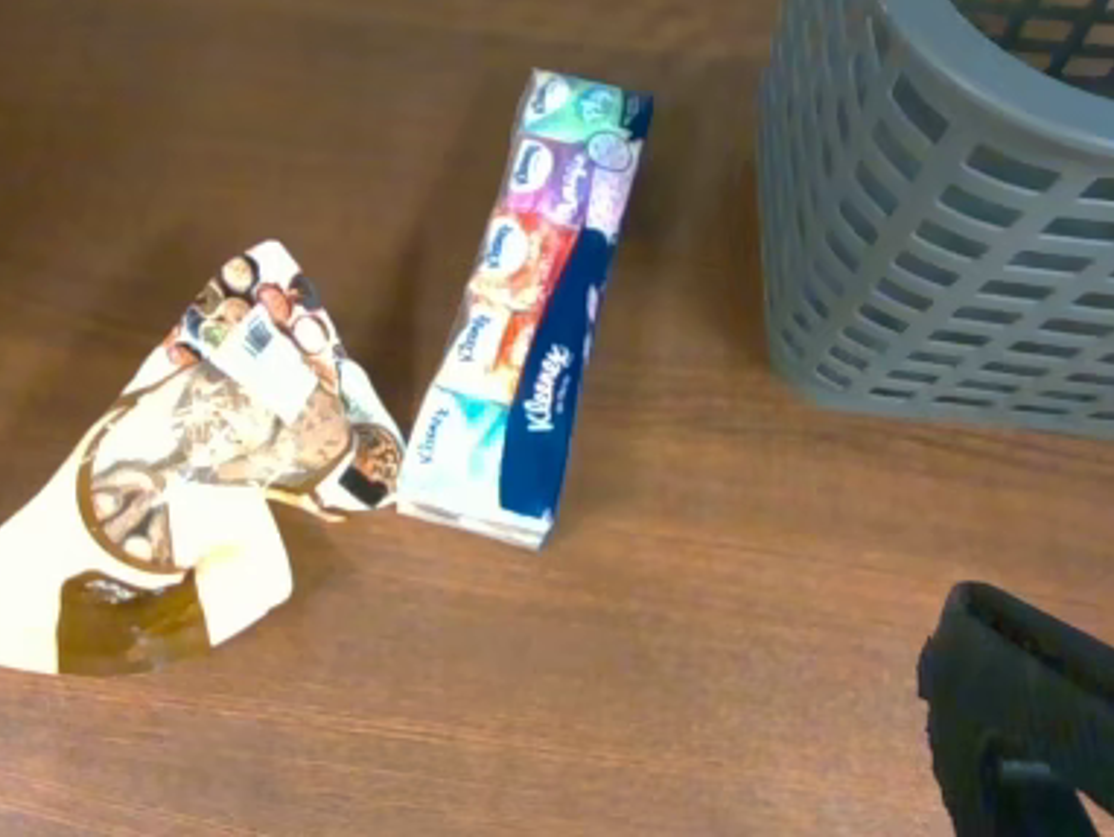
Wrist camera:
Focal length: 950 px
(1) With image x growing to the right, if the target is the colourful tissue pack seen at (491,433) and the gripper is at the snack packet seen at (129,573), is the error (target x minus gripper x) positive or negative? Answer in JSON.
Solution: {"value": "positive"}
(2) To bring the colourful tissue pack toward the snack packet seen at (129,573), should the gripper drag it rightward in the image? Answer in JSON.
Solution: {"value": "no"}
